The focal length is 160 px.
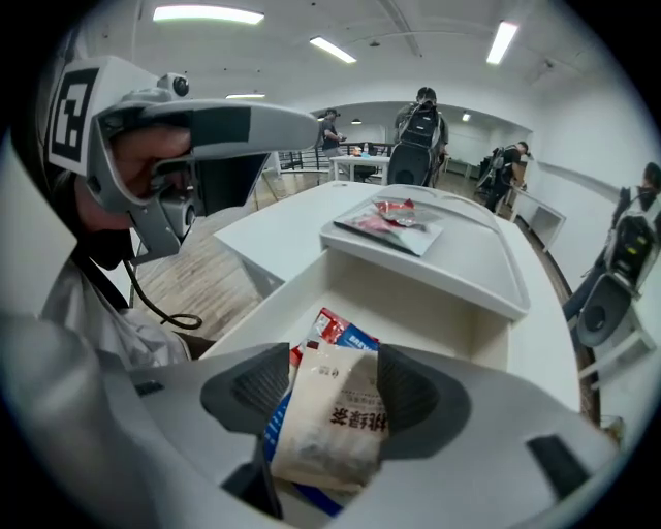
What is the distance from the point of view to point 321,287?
163mm

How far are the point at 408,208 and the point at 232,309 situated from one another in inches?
51.95

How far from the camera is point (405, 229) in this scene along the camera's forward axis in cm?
12.6

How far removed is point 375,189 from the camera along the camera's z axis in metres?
0.553

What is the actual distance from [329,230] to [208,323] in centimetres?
134.4

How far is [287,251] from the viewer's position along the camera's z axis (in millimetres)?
269

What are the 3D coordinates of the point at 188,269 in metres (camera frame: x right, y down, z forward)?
(-1.718, 0.039, 1.467)

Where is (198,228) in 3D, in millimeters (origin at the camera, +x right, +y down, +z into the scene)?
(-2509, -698, 2355)

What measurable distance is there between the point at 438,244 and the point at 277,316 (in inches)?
6.13

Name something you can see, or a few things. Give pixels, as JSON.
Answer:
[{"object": "beige packet", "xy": [331, 418]}, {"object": "red-and-blue packet", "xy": [336, 331]}]

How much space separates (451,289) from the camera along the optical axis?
3.51 inches

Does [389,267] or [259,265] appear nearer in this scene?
[389,267]

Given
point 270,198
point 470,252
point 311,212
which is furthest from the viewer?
point 270,198

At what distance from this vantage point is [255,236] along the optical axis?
323 millimetres

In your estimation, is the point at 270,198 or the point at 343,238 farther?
the point at 270,198

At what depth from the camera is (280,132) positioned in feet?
0.233

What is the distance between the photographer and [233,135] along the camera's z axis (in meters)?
0.061

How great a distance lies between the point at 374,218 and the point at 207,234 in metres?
2.932
